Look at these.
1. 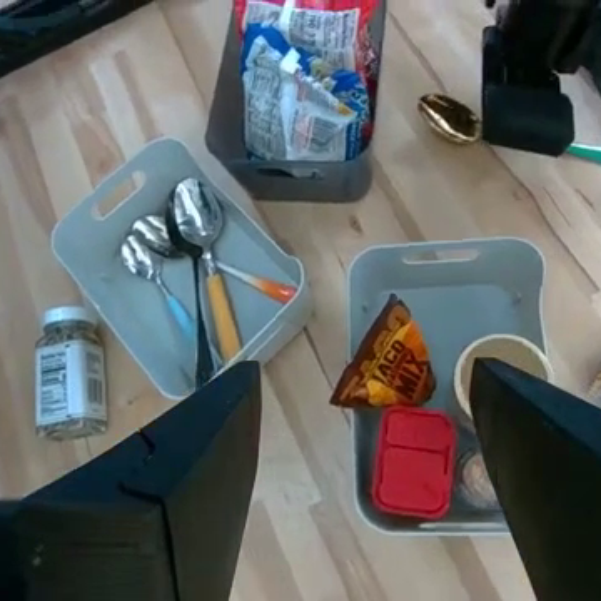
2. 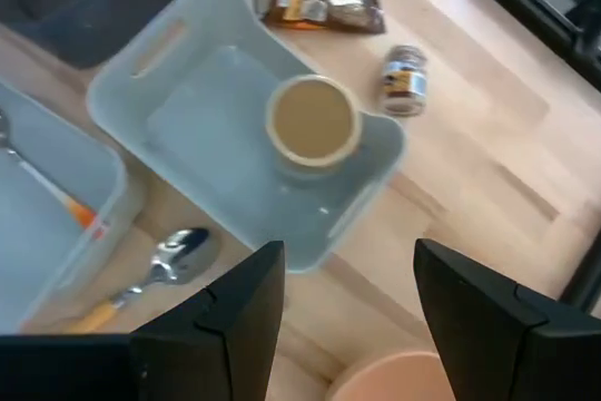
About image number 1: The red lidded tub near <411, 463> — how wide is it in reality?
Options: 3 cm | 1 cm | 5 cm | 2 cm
5 cm
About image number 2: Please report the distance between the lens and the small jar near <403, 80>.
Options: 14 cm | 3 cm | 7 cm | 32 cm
32 cm
